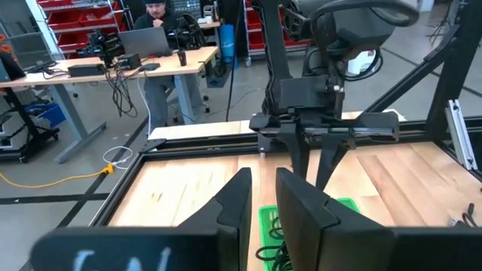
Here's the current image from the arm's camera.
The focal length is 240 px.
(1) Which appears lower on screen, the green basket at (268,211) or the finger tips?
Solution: The green basket at (268,211).
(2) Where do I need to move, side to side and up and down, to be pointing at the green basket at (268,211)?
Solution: Right 3.0 centimetres and down 18.9 centimetres.
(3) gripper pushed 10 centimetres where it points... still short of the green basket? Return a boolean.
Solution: True
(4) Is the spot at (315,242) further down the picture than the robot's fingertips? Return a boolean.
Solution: True.
